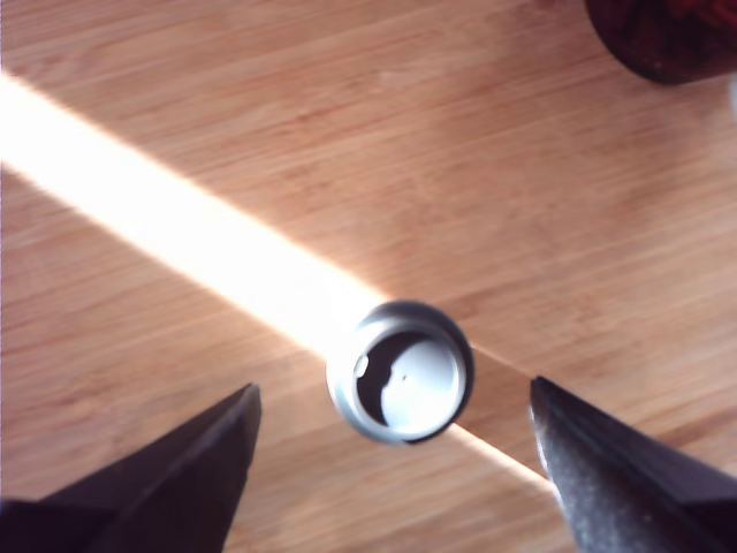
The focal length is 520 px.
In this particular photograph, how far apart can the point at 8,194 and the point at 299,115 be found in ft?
0.304

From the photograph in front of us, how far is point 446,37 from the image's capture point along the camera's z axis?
17.1cm

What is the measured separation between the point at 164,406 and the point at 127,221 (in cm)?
6.2

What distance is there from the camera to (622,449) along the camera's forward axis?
9.2 cm

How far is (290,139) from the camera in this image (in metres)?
0.169

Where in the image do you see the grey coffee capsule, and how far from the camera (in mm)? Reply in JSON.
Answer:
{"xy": [400, 371], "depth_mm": 139}

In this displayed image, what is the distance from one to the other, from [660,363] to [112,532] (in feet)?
0.610

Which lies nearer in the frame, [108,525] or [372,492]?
[108,525]

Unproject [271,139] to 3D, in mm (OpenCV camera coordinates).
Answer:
(-33, -43, 168)

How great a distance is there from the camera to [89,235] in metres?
0.165

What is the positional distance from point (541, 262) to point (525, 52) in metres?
0.071

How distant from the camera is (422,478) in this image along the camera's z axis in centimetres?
18.8

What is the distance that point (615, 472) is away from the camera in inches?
3.66

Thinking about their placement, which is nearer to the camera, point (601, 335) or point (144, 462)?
point (144, 462)

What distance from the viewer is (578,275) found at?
0.607 feet

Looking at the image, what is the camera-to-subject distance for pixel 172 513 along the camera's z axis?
91 millimetres

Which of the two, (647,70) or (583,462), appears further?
(647,70)

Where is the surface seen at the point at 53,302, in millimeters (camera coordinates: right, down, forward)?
(-101, 9, 166)
